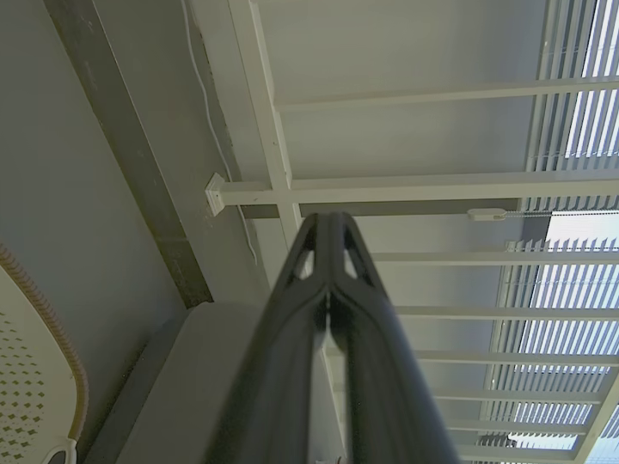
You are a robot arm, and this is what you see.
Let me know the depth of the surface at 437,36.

860 millimeters

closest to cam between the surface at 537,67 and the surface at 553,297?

the surface at 537,67

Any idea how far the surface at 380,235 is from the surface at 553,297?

478 millimeters

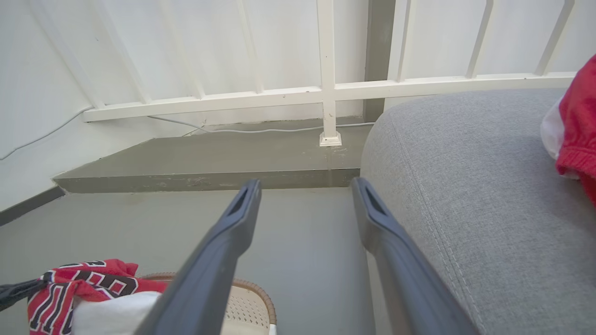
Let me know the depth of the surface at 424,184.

244 millimeters

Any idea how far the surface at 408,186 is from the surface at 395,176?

30 millimeters

